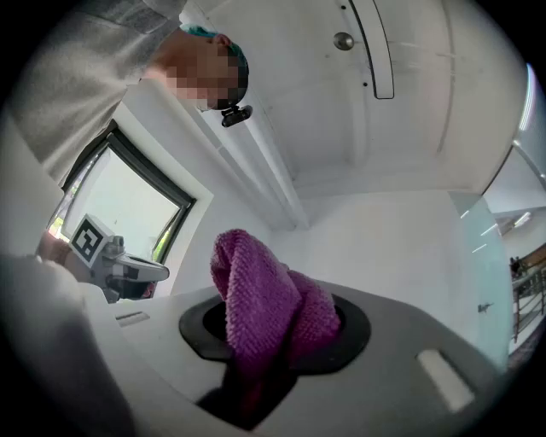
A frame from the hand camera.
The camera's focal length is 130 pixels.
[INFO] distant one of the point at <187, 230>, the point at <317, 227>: The point at <317, 227>
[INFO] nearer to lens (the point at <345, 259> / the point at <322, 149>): The point at <345, 259>
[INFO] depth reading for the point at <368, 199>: 1.26 m
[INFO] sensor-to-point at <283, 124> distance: 1.42 m
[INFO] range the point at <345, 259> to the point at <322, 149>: 1.41 m
